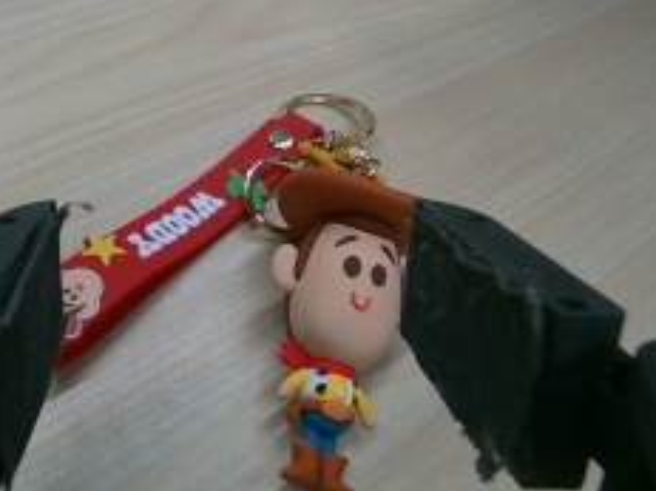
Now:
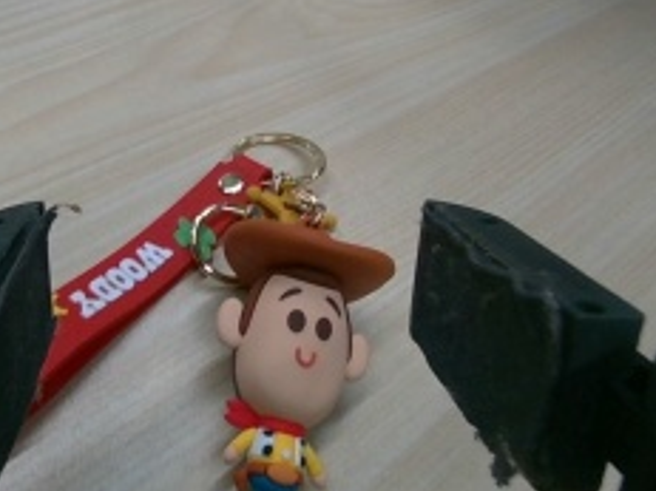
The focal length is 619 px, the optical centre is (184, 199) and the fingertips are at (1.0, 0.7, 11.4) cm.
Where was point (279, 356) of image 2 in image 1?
[334, 299]
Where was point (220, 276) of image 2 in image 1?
[271, 227]
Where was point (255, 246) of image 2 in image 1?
[312, 194]
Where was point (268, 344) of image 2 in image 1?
[323, 288]
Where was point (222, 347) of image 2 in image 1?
[276, 292]
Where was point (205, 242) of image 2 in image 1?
[257, 194]
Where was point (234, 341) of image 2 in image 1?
[289, 285]
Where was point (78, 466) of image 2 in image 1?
[133, 398]
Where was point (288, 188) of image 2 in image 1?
[338, 146]
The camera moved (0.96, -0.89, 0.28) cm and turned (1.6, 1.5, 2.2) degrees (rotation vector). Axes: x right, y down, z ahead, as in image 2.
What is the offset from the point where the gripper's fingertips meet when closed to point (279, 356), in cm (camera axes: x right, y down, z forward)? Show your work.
Same point in image 1: (334, 299)
Lens distortion: small
Without the rotation = (334, 299) rotated by (-1.6, -1.5, -2.2) degrees = (322, 311)
Shift in y = 311 - 356 = -45 px
Pixels from centre = 311 - 199 = 112 px
Depth = (focal length × move down - pixels from centre × move ahead) / shift = (619 × (-0.89) - 112 × 0.28) / (-45) = (-550.91 - 31.36) / (-45) = -582.27 / (-45) = 12.9 cm
Right of the camera = (x - centre x) × depth / focal length = (279 - 184) × 12.9 / 619 = 2.0 cm
Down from the camera = (y - centre y) × depth / focal length = (356 - 199) × 12.9 / 619 = 3.3 cm
From the fingertips = (right, down, depth) - fingertips = (2.0, 3.3, 12.9) - (1.0, 0.7, 11.4) = (1.0, 2.6, 1.5) cm
If I closed now, would that point be between the fingertips? no
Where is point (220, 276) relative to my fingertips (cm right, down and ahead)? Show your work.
Same point in image 1: (271, 227)
Lens distortion: small
Without the rotation = (271, 227) rotated by (-1.6, -1.5, -2.2) degrees = (256, 241)
Shift in x = 256 - 220 = 36 px
Pixels from centre = 256 - 184 = 72 px
Depth = (focal length × move right - pixels from centre × move ahead) / shift = (619 × 0.96 - 72 × 0.28) / 36 = (594.24 - 20.16) / 36 = 574.08 / 36 = 15.9 cm
Right of the camera = (x - centre x) × depth / focal length = (220 - 184) × 15.9 / 619 = 0.9 cm
Down from the camera = (y - centre y) × depth / focal length = (276 - 199) × 15.9 / 619 = 2.0 cm
From the fingertips = (right, down, depth) - fingertips = (0.9, 2.0, 15.9) - (1.0, 0.7, 11.4) = (-0.1, 1.3, 4.5) cm
If I closed now, would that point be between the fingertips? no
